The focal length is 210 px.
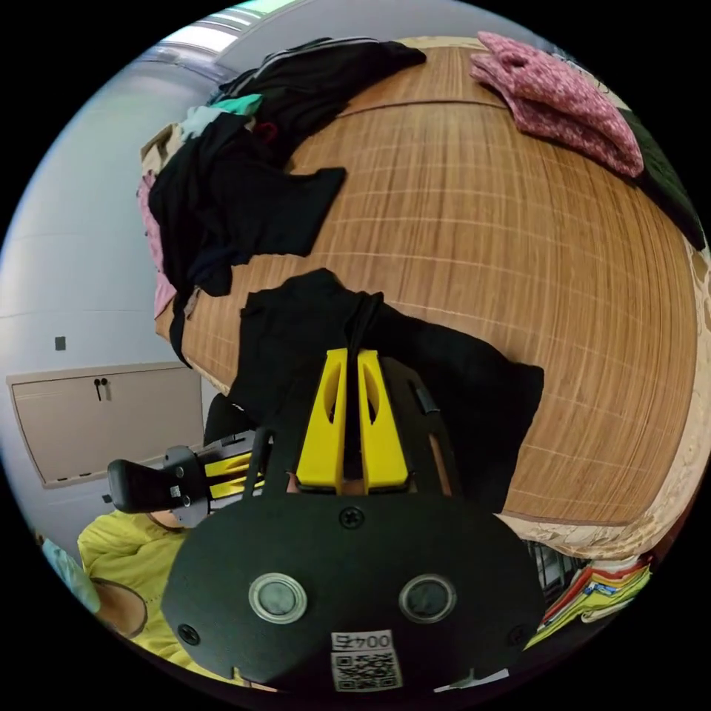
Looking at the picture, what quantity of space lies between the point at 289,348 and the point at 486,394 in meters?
0.29

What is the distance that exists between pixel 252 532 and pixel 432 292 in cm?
27.9

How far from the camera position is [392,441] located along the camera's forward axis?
0.07m

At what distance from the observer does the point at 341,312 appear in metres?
0.28

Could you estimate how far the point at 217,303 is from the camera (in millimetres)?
494

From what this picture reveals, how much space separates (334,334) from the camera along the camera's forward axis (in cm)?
28.5

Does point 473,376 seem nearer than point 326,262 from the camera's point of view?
Yes

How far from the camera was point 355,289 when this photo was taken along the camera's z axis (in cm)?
30.0

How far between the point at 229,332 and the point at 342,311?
347mm

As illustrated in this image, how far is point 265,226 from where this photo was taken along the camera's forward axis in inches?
14.56

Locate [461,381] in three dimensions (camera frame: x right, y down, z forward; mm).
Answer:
(119, 23, 210)

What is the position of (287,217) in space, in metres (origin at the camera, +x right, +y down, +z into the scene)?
(-0.131, -0.284, 0.342)

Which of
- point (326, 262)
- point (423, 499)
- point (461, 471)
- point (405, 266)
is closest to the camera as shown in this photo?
point (423, 499)

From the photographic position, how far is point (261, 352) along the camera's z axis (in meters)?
0.36

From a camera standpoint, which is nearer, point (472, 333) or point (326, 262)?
point (472, 333)

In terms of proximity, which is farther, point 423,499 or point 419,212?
point 419,212

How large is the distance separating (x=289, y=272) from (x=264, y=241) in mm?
114

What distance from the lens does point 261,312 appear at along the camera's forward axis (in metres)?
0.37

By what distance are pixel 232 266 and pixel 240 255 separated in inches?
2.32

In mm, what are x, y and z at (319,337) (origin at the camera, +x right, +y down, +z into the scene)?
(-50, -34, 300)

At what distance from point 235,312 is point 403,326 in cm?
41.2

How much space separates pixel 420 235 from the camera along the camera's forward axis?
0.815 ft

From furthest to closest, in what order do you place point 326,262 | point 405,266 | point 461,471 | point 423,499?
point 326,262, point 405,266, point 461,471, point 423,499
